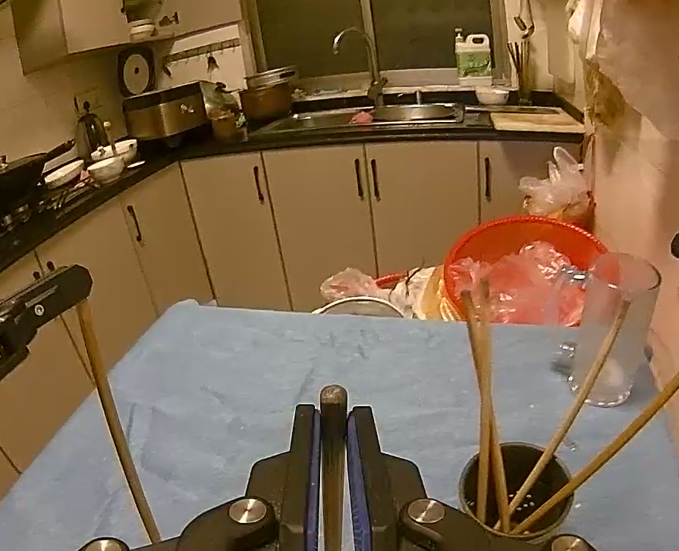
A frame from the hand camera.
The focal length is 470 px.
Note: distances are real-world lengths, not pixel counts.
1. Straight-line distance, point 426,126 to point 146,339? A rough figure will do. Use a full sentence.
The actual distance between point 426,126 and point 146,339 is close to 1.1 m.
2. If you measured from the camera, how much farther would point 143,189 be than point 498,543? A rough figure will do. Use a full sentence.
In this image, point 143,189 is behind point 498,543 by roughly 1.4 m.
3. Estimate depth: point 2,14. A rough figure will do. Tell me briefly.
Point 2,14 is at a depth of 1.2 m.
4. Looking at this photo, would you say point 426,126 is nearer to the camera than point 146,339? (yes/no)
no
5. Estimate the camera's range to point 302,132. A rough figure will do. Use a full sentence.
Seen from the camera, point 302,132 lies at a depth of 1.6 m.
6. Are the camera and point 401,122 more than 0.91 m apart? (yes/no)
yes
